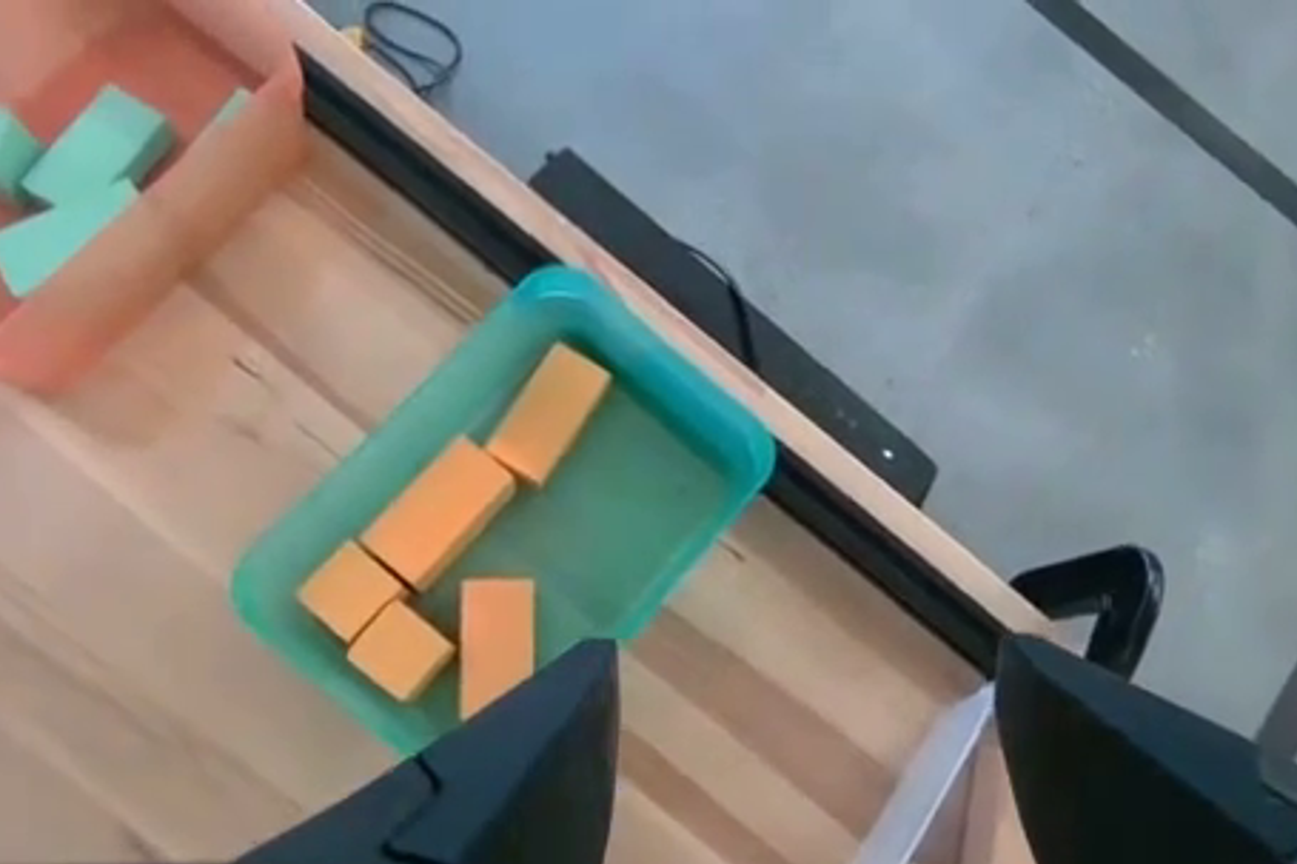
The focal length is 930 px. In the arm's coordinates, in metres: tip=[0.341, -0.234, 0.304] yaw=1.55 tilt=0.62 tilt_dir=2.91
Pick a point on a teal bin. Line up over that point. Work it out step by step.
Teal bin: at (714, 426)
Spot straight below the gripper: (647, 729)
Gap right in the image: about 0.022 m
Gap up in the image: about 0.126 m
Image right, in the arm's axes = (cos(yaw), sin(yaw)) = (cos(1.55), sin(1.55)) = (0.021, 1.000)
Image up, in the arm's axes = (-sin(yaw), cos(yaw)) = (-1.000, 0.021)
Move = gap right * image right + gap up * image up = 0.022 * (0.021, 1.000) + 0.126 * (-1.000, 0.021) = (-0.126, 0.025) m
Target = tip + move = (0.341, -0.234) + (-0.126, 0.025) = (0.215, -0.209) m
Distance to move = sqrt((-0.126)^2 + 0.025^2) = 0.128 m
Lined up before moving (within 0.02 m)? 0.128 >= 0.02, so no
